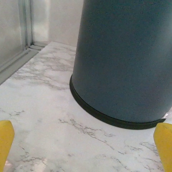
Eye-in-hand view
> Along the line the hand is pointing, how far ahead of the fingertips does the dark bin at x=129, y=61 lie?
Still 10.8cm.
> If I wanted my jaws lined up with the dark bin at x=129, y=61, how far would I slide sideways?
5.9cm right to line up with the dark bin at x=129, y=61.
